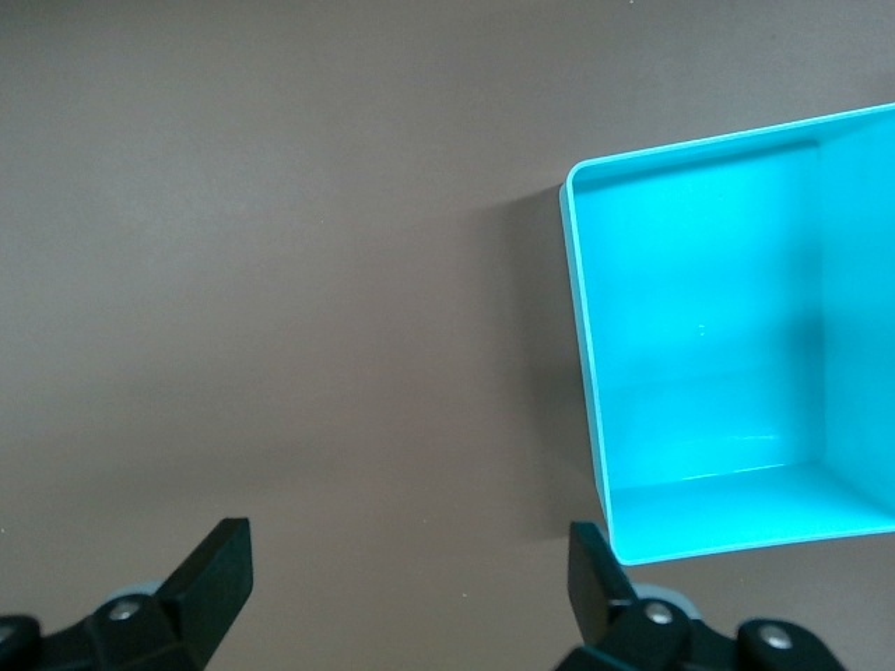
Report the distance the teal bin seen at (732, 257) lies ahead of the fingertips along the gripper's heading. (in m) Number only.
0.325
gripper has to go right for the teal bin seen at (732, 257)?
Yes.
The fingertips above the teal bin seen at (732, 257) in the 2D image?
No.
